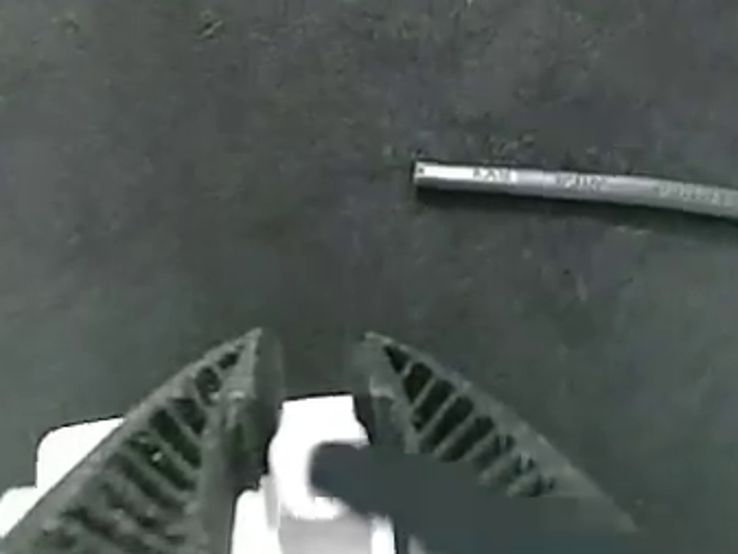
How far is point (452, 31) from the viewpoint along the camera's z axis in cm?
16.9

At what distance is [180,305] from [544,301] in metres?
0.059

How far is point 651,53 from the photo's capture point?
166 mm

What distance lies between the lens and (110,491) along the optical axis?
0.333 feet

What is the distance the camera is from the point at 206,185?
16.7 centimetres

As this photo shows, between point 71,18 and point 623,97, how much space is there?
0.096m

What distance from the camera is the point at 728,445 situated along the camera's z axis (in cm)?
15.4

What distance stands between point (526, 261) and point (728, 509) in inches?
1.90

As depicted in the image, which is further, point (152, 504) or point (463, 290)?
point (463, 290)

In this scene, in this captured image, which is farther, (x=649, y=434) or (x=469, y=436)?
(x=649, y=434)

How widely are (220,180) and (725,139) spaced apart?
84mm

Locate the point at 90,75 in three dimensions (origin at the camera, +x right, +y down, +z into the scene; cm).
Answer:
(-4.8, -3.5, 17.2)

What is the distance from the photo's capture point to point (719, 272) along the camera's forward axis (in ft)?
0.520

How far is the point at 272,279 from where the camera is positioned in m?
0.163

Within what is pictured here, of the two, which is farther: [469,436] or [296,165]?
[296,165]

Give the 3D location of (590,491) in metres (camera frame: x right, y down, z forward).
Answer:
(0.022, 0.022, 0.102)

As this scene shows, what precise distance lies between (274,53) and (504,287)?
56mm

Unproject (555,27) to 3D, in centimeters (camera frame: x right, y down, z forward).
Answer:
(3.2, -4.3, 16.8)

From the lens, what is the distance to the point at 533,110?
165 mm

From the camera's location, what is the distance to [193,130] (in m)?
0.169

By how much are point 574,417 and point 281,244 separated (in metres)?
0.055
